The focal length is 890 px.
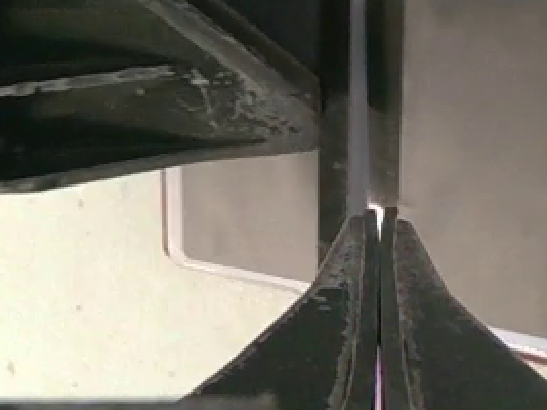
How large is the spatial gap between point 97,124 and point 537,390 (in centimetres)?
15.7

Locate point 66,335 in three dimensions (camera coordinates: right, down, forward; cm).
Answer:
(-7.5, 4.7, 34.5)

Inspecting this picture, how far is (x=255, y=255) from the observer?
0.28 meters

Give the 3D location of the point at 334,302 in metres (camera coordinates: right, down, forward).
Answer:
(0.007, 0.011, 0.105)

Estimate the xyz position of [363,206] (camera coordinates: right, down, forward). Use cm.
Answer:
(2.6, 0.0, 24.5)

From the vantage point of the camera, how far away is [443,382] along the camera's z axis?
0.267 ft

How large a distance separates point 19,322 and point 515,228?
214 millimetres

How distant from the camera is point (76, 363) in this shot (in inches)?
13.63

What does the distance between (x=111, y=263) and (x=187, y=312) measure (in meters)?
0.04

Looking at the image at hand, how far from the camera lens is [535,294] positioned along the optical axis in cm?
22.3

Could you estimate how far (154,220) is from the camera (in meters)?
0.30

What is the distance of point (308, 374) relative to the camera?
3.32 inches

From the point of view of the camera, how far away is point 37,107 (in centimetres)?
21.4

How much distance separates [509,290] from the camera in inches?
8.94

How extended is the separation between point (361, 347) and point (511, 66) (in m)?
0.13

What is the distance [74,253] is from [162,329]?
1.76 inches

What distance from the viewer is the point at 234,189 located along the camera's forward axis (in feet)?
0.89
